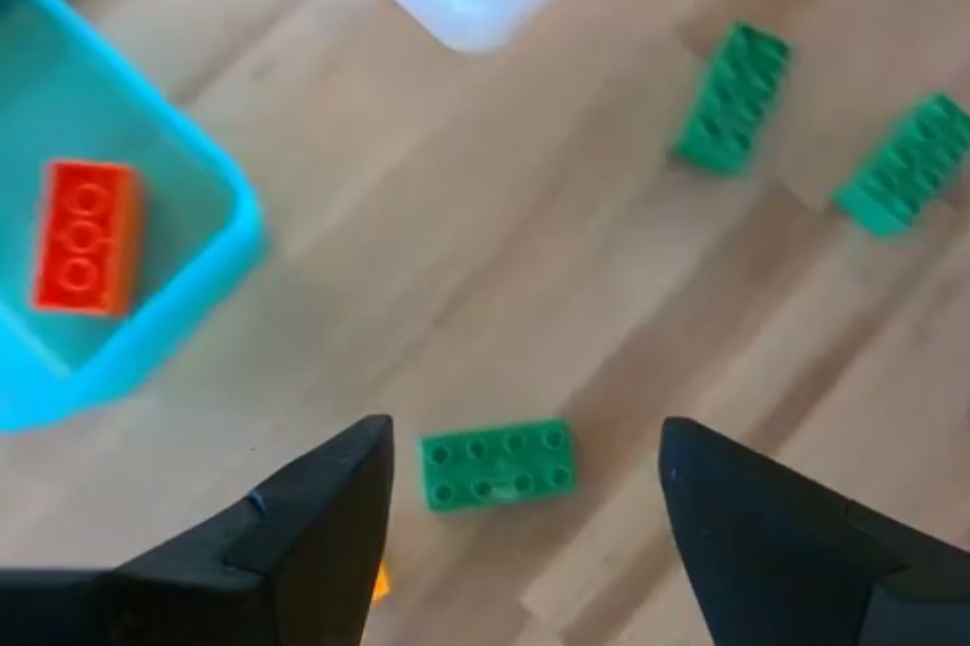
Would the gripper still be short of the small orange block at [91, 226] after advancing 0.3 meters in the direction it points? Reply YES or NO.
NO.
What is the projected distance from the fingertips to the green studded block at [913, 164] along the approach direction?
20.2 centimeters more.
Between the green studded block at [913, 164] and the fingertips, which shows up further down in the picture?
The fingertips are further down in the picture.
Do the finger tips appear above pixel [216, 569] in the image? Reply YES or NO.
YES.
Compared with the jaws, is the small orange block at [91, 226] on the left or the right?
Confirmed: left.
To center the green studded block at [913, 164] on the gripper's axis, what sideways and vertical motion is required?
It's 18.6 centimeters to the right and 3.1 centimeters up in the gripper's frame.
